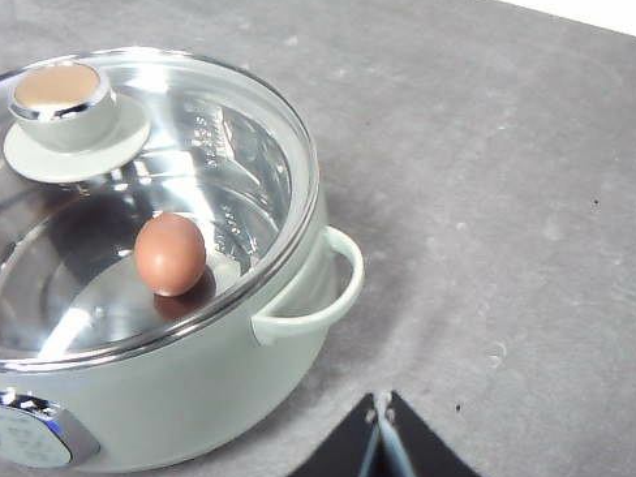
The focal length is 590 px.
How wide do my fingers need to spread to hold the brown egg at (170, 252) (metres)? 0.044
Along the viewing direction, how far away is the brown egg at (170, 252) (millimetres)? 359
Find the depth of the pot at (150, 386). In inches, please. 10.8
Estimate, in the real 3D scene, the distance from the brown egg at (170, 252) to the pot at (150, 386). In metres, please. 0.110
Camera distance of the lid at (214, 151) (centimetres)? 40.5
